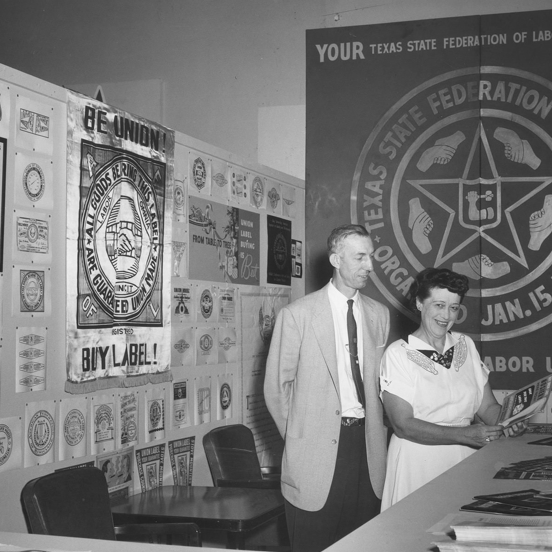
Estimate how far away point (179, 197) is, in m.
3.729
